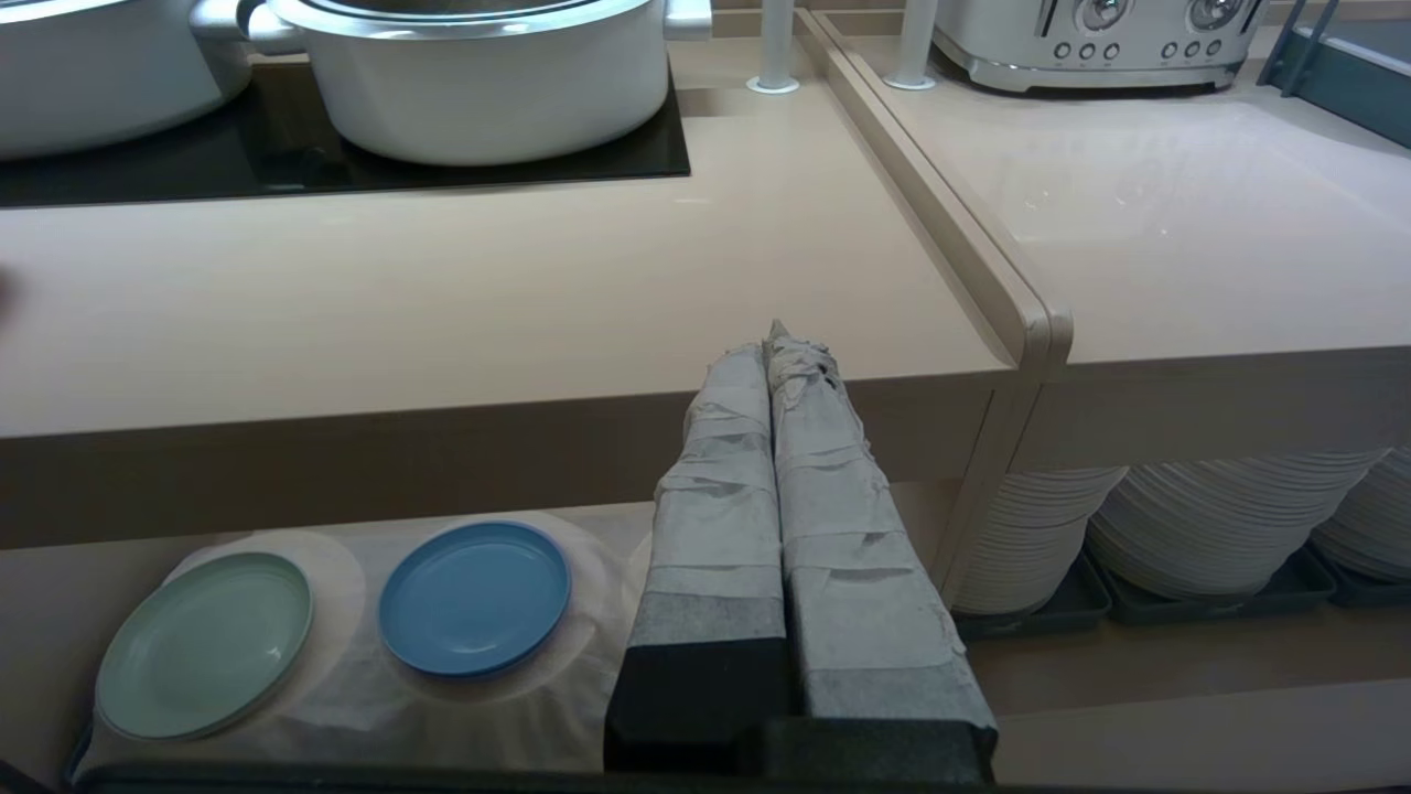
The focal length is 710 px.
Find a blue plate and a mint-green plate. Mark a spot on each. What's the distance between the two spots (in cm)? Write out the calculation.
Blue plate: at (482, 582), depth ≈ 75.2 cm
Mint-green plate: at (207, 643), depth ≈ 70.7 cm
Gap in the image plane ≈ 27.0 cm
Depth gap = 75.2 - 70.7 = 4.5 cm
Total distance = √(gap in the image plane² + depth gap²) = √(27.0² + 4.5²) = 27.4 cm
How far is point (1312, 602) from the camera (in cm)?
79.0
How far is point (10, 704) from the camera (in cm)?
62.2
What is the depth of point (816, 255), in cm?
48.2
